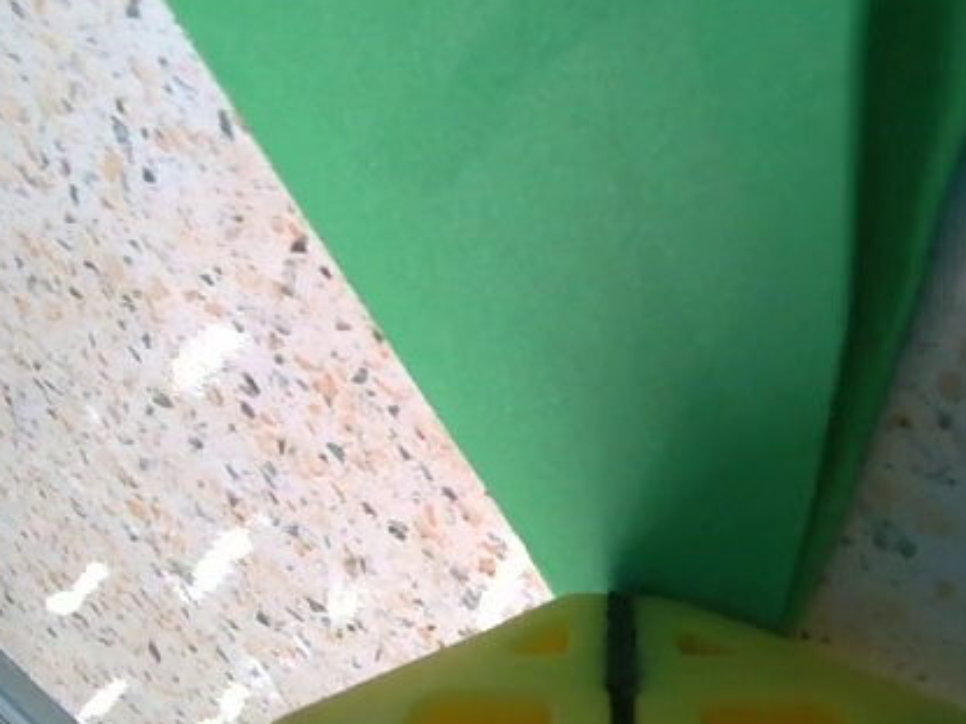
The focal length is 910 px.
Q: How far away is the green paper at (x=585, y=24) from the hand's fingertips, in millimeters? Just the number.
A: 61
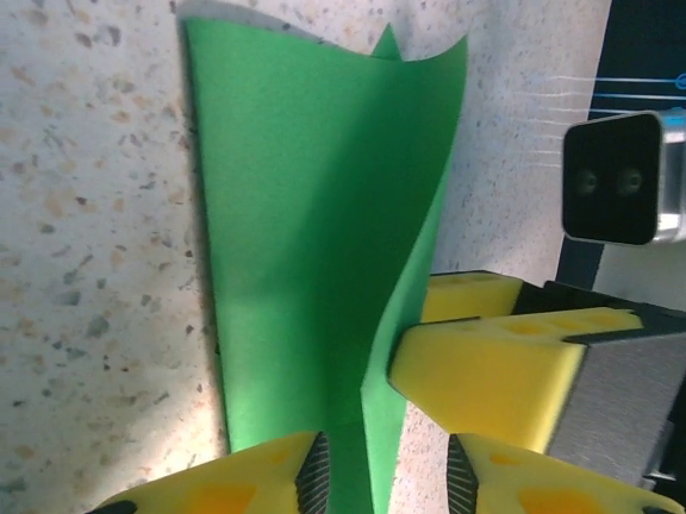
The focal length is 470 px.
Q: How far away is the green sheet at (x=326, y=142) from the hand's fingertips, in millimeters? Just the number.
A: 71
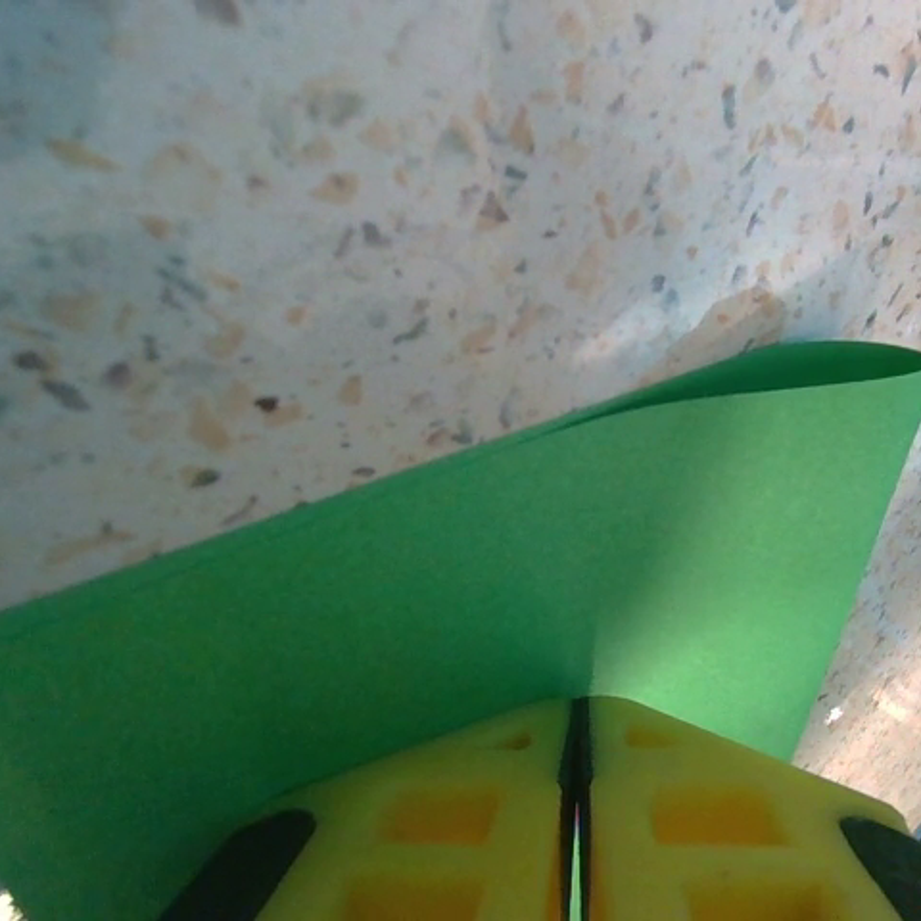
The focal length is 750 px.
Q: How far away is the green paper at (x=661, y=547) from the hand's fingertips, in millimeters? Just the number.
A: 27
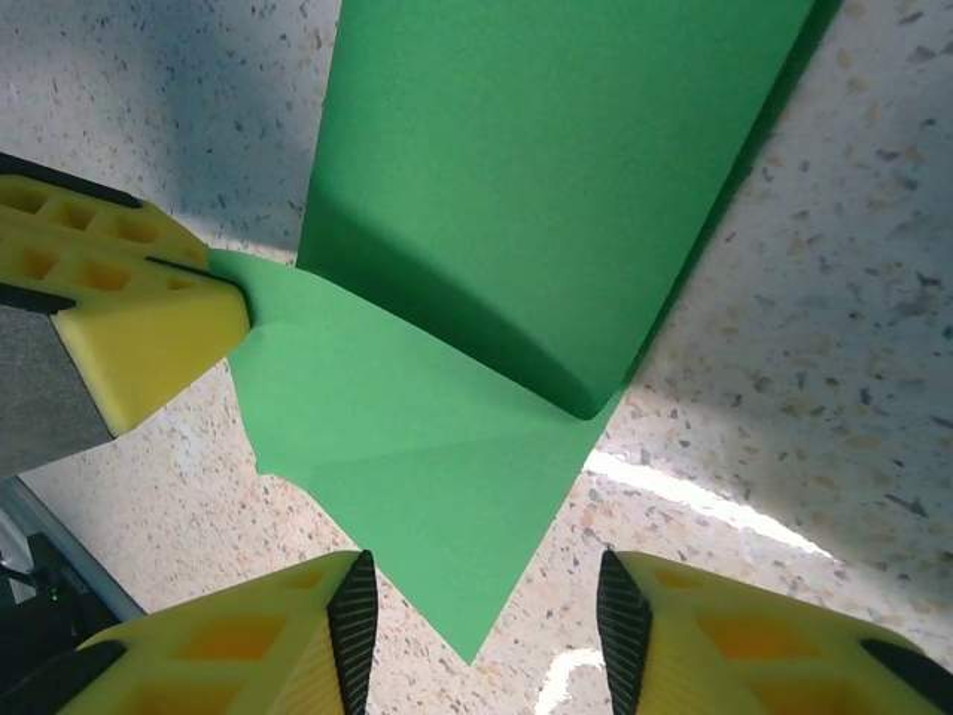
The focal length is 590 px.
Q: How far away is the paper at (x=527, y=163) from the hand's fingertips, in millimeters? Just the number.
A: 77
